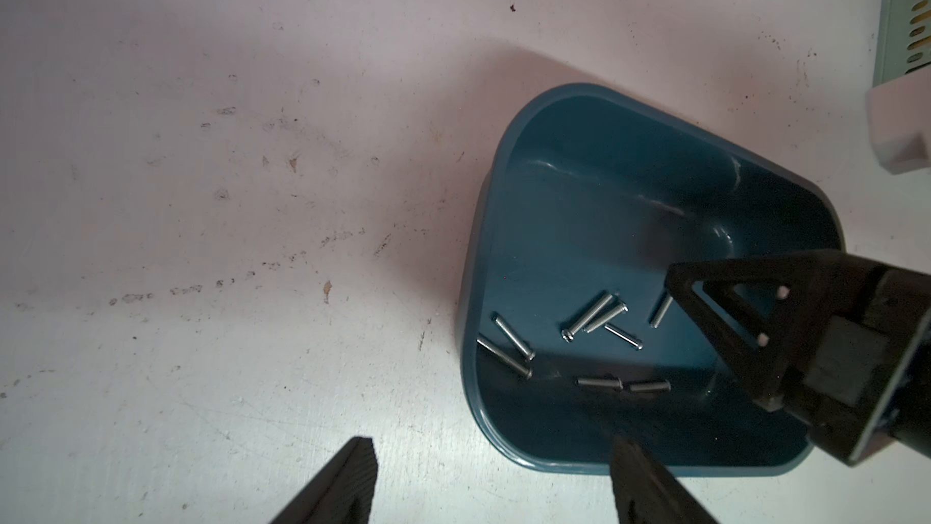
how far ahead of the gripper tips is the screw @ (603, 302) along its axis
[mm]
133
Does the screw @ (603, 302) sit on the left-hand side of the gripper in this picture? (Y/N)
N.
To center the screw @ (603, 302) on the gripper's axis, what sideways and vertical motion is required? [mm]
76 right; 37 down
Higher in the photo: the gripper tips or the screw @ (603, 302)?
The screw @ (603, 302).
